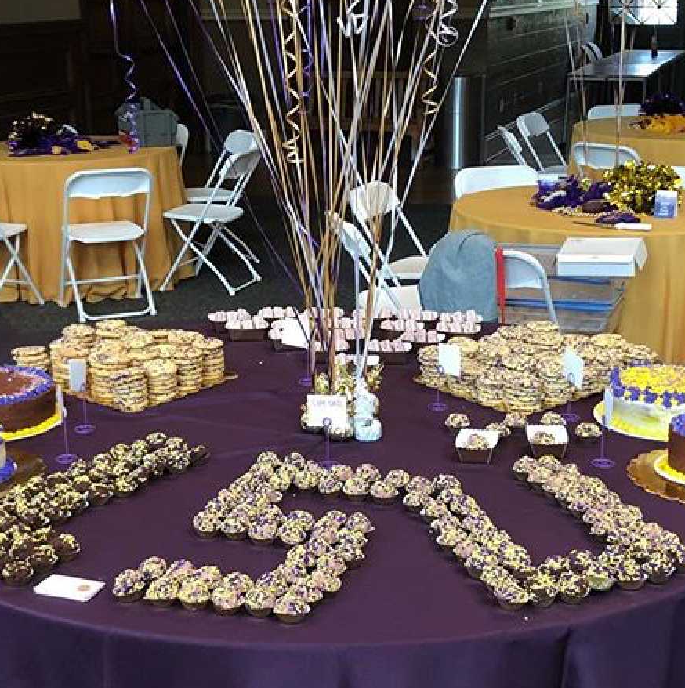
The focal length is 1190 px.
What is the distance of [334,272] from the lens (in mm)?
2297

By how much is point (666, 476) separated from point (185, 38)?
10.9 meters

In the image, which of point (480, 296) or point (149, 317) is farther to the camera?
point (149, 317)

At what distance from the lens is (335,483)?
82.3 inches

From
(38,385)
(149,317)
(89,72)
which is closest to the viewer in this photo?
(38,385)

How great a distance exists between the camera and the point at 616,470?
84.7 inches

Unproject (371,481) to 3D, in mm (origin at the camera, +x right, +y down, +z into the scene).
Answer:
(52, 244, 2098)

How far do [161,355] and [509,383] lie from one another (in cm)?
77

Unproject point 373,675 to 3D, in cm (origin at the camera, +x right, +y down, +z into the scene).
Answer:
(4, 44, 158)

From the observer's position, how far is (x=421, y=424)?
2.42m

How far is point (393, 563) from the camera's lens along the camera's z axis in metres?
1.83

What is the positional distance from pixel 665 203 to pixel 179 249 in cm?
356

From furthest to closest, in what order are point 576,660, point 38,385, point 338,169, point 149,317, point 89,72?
point 89,72 → point 149,317 → point 38,385 → point 338,169 → point 576,660

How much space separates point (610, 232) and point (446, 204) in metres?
4.95

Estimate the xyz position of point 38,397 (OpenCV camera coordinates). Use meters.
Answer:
(-0.61, 0.11, 2.39)

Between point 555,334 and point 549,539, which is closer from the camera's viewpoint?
point 549,539

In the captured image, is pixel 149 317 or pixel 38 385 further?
pixel 149 317

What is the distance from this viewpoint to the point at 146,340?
2.74m

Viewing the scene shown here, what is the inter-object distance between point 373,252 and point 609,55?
13963mm

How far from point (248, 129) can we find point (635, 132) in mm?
3567

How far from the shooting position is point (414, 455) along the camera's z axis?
226 centimetres

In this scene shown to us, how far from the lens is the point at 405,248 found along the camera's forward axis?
748cm

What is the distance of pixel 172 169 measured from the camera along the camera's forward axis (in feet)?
22.9
